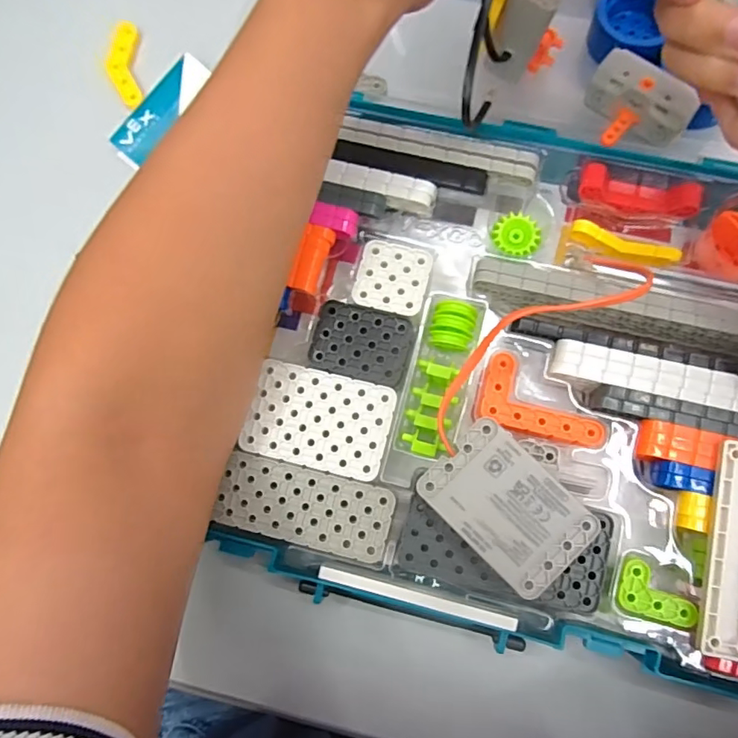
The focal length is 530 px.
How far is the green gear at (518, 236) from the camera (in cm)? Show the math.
Endpoints: (489, 236), (542, 236)
True size ≈ 2.9 cm
Apparent size = 542 − 489 = 53 px
Depth = focal length × true size / apparent size = 530 × 2.9 / 53 = 29.0 cm
